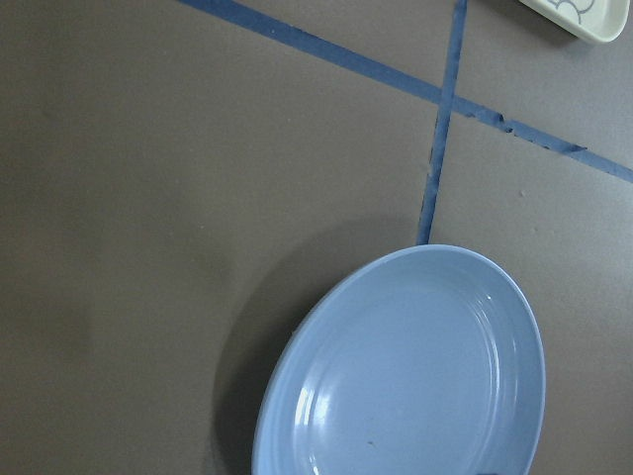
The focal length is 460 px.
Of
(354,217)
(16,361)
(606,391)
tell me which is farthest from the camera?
(606,391)

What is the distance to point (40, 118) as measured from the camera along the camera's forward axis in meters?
0.177

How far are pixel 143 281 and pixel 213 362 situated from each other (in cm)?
5.1

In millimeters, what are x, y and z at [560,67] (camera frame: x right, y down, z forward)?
(170, -120, 320)

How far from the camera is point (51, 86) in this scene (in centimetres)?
17.8

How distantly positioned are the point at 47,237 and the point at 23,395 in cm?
6.3

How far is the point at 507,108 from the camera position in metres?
0.299

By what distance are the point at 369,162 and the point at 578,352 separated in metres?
0.239

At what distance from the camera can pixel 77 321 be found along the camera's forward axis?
0.619 feet

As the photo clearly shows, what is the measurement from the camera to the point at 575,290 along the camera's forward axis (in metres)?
0.347

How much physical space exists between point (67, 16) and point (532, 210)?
29.1 centimetres

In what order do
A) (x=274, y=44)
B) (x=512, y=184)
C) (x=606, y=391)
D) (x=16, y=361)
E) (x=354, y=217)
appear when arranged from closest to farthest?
(x=16, y=361) → (x=274, y=44) → (x=354, y=217) → (x=512, y=184) → (x=606, y=391)

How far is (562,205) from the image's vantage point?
333mm

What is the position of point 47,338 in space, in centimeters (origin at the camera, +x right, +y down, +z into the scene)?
(-10.8, 4.0, 18.4)

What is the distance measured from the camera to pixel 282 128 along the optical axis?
0.739 ft

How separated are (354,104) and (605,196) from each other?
0.778 ft

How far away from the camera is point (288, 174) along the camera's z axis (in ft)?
0.750

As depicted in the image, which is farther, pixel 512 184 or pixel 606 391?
pixel 606 391

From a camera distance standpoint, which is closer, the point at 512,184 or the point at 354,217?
the point at 354,217

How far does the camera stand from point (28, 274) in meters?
0.179

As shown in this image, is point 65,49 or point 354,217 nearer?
point 65,49

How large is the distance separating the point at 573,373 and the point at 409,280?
193 millimetres

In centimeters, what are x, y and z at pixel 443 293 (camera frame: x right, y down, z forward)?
(7.5, 3.2, 27.3)
